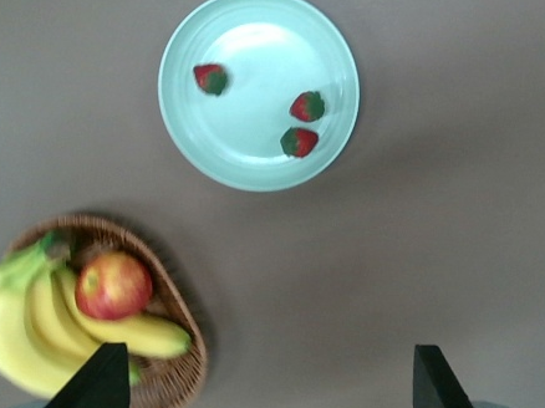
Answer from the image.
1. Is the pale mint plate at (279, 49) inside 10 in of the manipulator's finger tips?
No
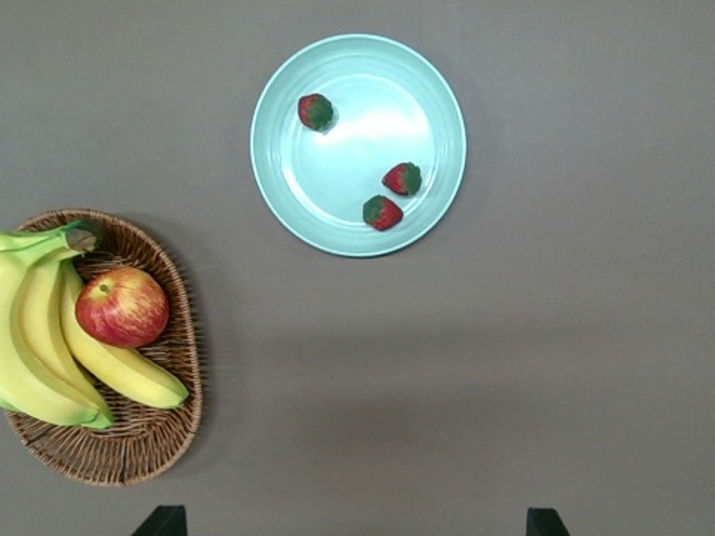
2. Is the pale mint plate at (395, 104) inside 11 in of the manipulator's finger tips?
No
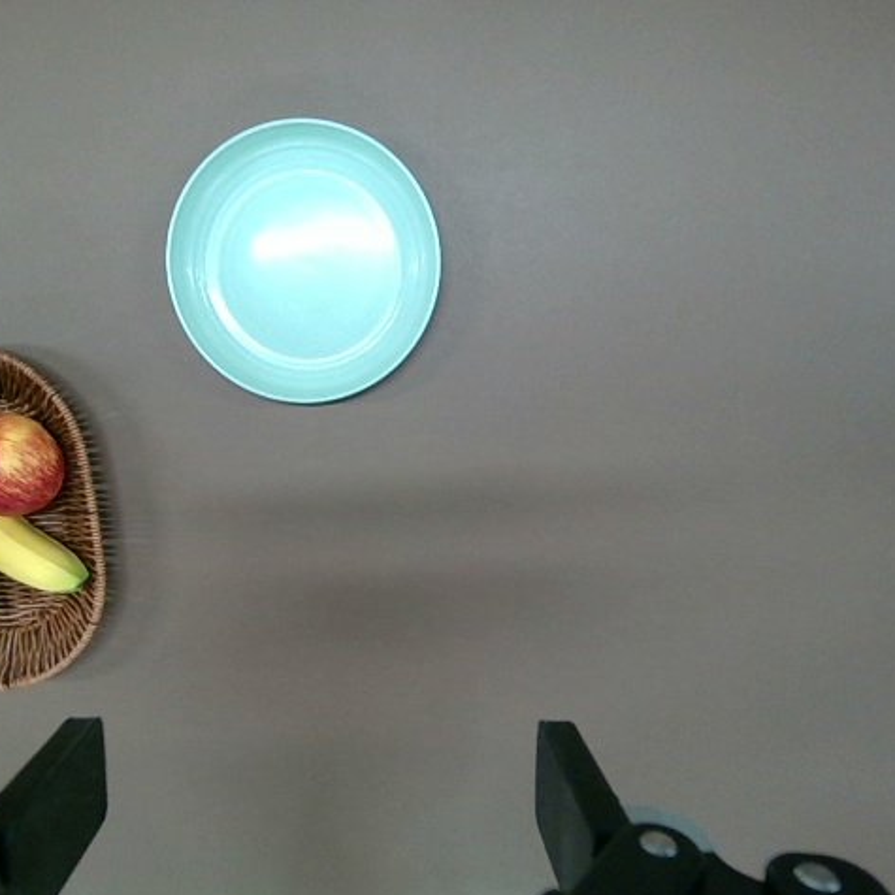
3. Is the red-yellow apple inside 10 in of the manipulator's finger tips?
No
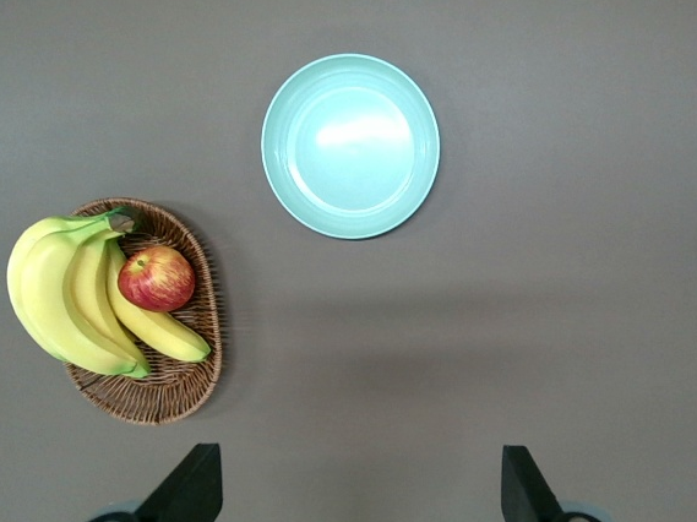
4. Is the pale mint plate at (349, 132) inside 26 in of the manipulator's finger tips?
Yes
